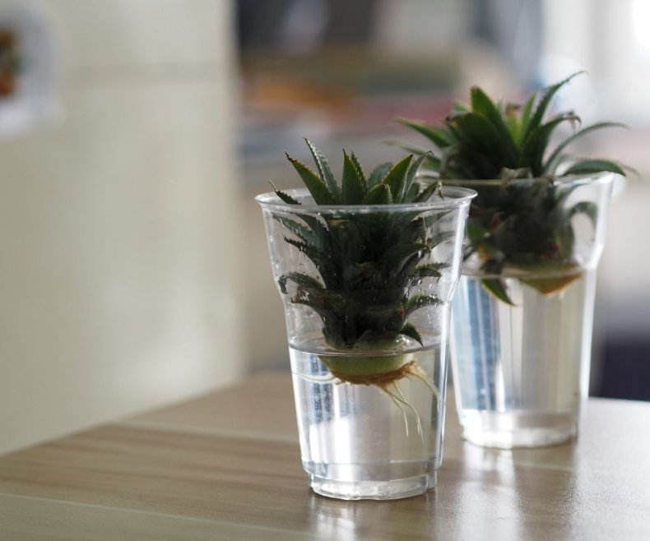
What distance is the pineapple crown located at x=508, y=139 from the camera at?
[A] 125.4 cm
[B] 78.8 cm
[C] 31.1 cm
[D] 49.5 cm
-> [B] 78.8 cm
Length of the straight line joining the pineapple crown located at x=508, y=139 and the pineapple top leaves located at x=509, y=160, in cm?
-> 1.0 cm
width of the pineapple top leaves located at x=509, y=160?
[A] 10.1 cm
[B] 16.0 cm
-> [A] 10.1 cm
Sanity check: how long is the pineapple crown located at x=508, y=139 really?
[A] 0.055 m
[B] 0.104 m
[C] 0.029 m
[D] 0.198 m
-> [B] 0.104 m
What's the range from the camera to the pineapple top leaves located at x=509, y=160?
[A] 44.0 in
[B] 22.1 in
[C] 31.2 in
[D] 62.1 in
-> [C] 31.2 in
